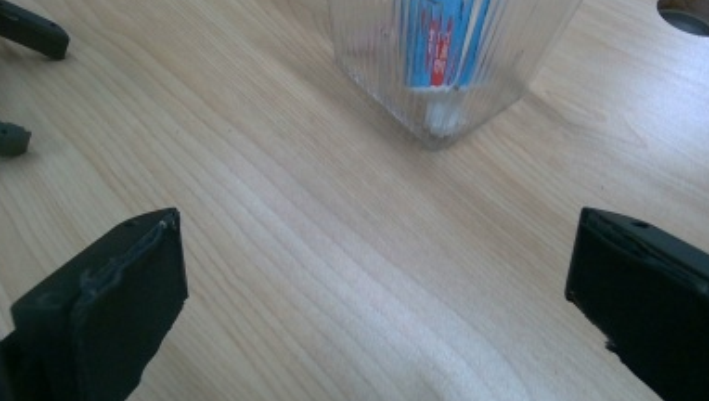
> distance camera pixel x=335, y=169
Maybe 22.3 cm.
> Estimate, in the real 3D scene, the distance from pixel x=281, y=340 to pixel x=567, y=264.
13.9 cm or so.
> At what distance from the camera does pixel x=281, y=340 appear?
It's 17.9 cm away.
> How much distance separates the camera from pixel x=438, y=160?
22.6 cm.
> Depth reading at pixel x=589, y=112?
24.2 cm, roughly.
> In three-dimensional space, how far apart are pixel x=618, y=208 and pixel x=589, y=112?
Best guess: 6.4 cm.
